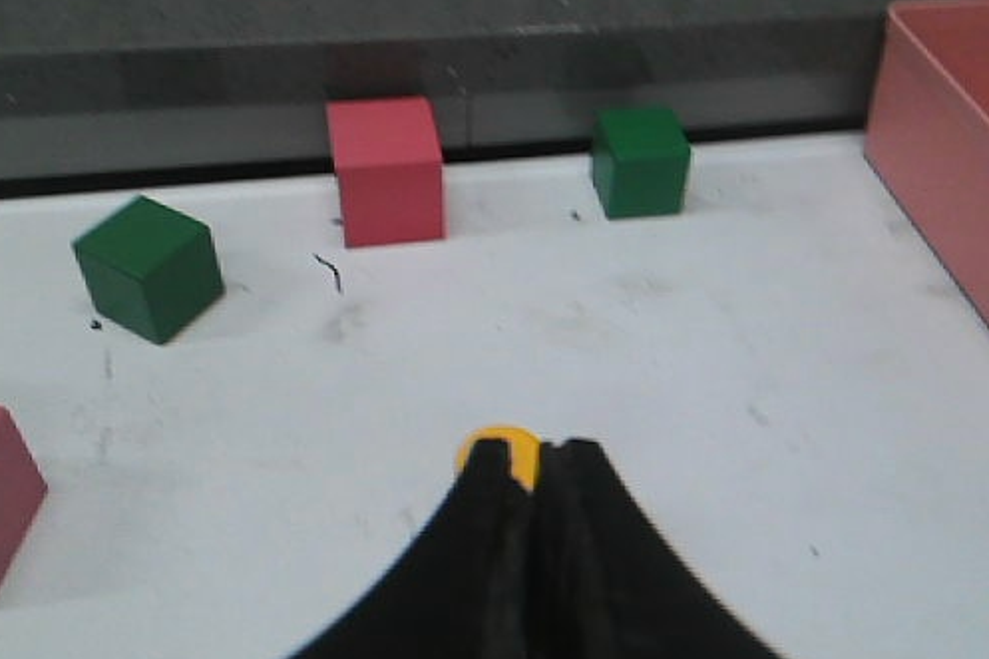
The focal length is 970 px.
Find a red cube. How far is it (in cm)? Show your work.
Pixel: (389, 162)
Opposite edges: (380, 100), (394, 240)
Size in the image = sqrt((394 - 380)^2 + (240 - 100)^2) = 141 px
True size ≈ 8.2 cm
Distance from the camera = focal length * true size / size in the image = 970 * 8.2 / 141 = 56.4 cm
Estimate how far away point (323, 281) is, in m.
0.55
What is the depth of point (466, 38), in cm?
57.2
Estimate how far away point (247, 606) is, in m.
0.41
